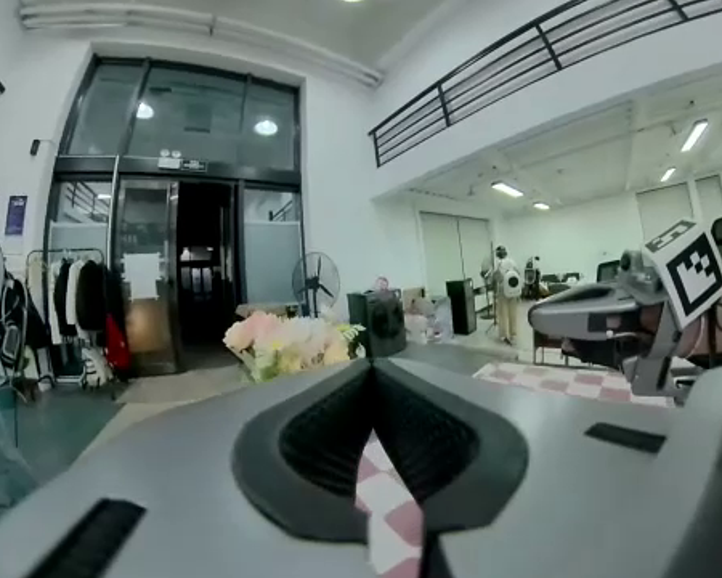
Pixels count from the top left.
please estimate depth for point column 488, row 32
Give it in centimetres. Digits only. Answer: 180.1
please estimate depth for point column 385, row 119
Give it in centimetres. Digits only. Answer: 341.3
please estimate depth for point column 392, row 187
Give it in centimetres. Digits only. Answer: 352.7
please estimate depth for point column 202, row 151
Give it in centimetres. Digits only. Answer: 269.2
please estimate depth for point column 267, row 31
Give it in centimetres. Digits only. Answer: 220.3
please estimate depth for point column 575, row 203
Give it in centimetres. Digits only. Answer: 486.8
